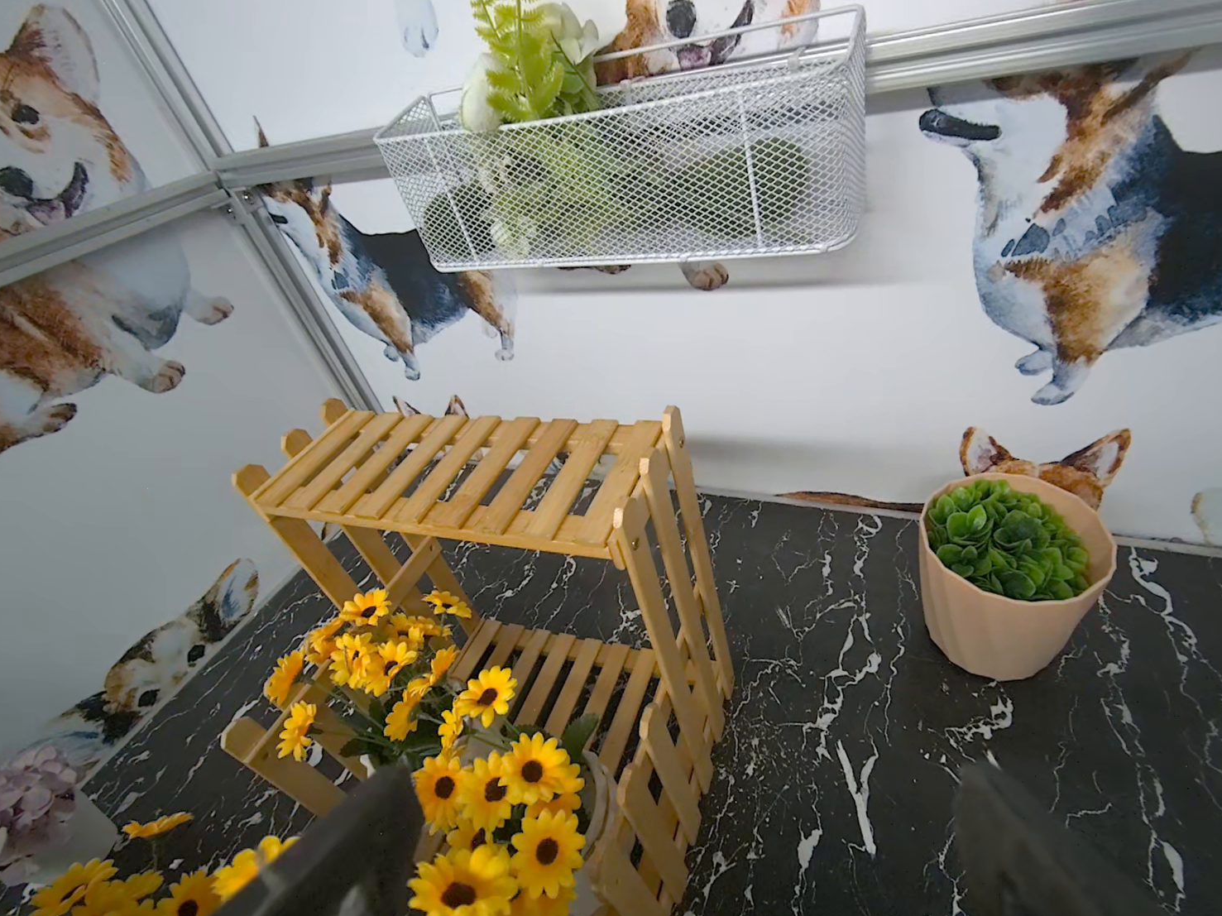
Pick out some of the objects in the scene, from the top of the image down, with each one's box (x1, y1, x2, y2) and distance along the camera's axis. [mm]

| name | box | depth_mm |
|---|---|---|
| white wire basket | [375, 7, 865, 271] | 373 |
| yellow artificial sunflower | [340, 588, 391, 625] | 425 |
| yellow artificial sunflower | [263, 650, 305, 708] | 378 |
| yellow artificial sunflower | [453, 667, 517, 728] | 361 |
| yellow artificial sunflower | [277, 702, 317, 762] | 381 |
| yellow artificial sunflower | [459, 755, 512, 832] | 317 |
| yellow artificial sunflower | [413, 755, 470, 831] | 338 |

